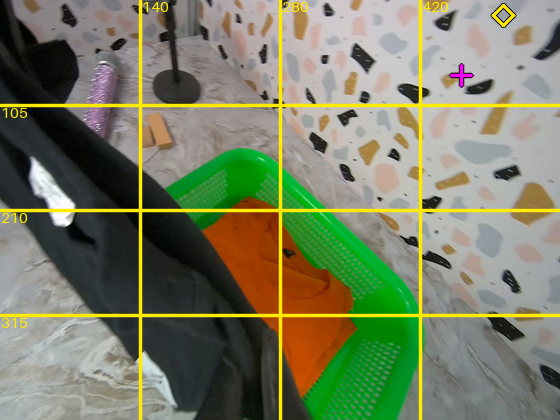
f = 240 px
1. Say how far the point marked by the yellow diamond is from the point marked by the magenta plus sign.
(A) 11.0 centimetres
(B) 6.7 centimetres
B
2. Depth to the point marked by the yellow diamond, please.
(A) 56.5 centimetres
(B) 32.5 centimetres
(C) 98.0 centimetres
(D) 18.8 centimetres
B
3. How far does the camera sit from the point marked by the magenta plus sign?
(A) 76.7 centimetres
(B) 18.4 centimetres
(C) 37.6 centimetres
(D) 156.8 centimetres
C
